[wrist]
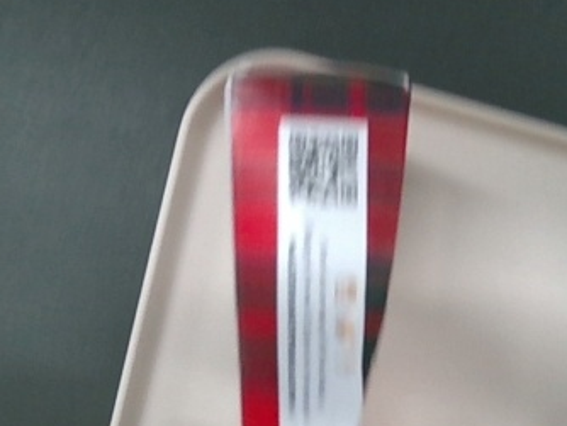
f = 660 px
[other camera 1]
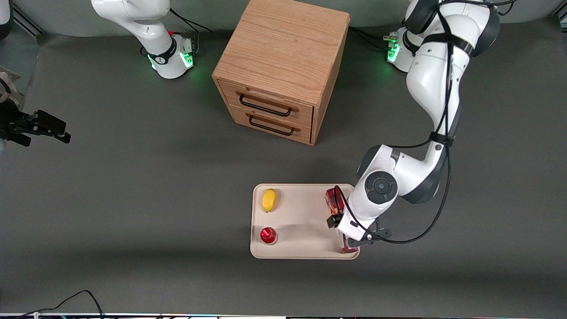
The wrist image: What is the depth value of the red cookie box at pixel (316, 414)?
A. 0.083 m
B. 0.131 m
B. 0.131 m
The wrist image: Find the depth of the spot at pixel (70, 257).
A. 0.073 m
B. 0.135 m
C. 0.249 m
C. 0.249 m
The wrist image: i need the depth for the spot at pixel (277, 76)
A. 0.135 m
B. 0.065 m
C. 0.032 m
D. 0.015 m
A. 0.135 m
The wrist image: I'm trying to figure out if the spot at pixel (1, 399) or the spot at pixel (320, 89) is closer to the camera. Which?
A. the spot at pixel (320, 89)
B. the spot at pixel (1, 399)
A. the spot at pixel (320, 89)
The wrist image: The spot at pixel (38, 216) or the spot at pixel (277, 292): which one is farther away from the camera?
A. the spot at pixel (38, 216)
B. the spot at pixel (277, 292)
A. the spot at pixel (38, 216)
